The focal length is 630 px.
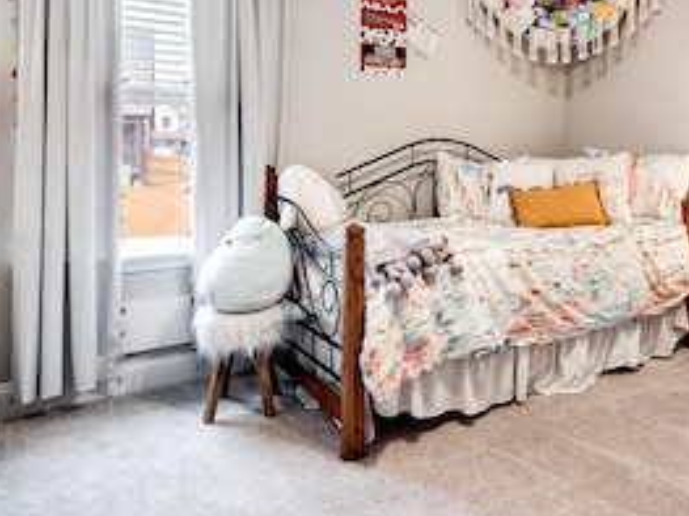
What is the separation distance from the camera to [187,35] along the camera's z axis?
2974 millimetres

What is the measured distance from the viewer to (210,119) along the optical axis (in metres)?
3.04

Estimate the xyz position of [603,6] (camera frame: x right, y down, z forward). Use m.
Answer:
(1.60, -1.54, 3.46)

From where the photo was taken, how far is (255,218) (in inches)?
109

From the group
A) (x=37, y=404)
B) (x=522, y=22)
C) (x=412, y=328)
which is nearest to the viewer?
(x=412, y=328)

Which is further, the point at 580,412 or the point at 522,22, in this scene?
the point at 522,22

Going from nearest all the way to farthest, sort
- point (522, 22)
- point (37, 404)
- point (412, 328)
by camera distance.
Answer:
point (412, 328), point (37, 404), point (522, 22)

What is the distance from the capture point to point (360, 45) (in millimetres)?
3384

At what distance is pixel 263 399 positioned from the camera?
286cm

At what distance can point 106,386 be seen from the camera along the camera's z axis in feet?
10.2

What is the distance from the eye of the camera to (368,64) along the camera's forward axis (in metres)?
3.43

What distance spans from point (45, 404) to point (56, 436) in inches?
10.8

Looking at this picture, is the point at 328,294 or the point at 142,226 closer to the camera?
the point at 328,294

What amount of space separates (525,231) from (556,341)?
54 centimetres

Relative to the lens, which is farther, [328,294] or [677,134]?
[677,134]

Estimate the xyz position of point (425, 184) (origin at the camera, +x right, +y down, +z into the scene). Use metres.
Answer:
(0.51, -0.46, 3.73)

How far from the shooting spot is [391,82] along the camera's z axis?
11.5 feet

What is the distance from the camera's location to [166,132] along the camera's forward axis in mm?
3098

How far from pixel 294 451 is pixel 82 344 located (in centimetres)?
105

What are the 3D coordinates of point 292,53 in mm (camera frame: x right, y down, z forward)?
(-252, -1076, 3215)

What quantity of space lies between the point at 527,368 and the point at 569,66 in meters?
2.30

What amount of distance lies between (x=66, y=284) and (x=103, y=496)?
3.10 ft

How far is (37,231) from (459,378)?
1.79m
